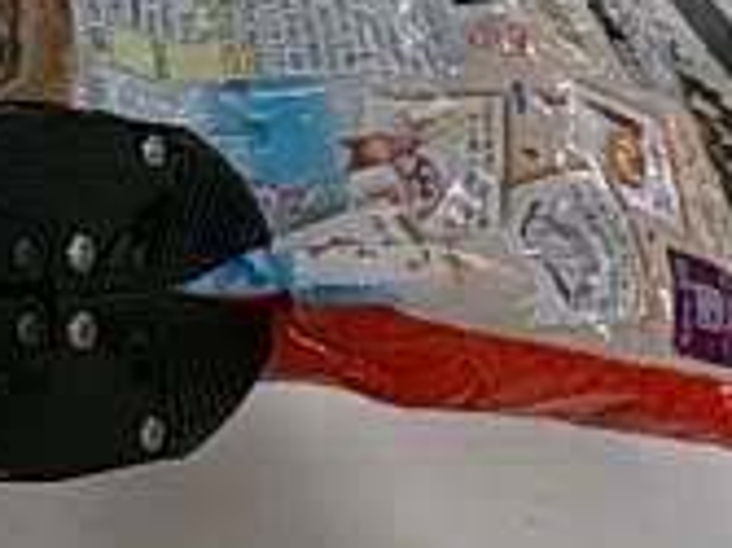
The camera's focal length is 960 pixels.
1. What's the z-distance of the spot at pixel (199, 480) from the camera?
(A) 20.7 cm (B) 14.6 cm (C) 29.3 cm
(C) 29.3 cm
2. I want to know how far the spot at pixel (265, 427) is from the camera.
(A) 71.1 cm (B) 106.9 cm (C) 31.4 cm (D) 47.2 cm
(C) 31.4 cm
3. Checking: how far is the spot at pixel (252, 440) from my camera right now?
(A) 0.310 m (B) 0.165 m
(A) 0.310 m
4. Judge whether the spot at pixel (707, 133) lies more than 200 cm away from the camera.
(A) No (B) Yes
(B) Yes
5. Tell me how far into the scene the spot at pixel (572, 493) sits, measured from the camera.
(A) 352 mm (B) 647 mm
(A) 352 mm
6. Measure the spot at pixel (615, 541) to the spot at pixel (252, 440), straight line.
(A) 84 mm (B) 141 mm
(B) 141 mm
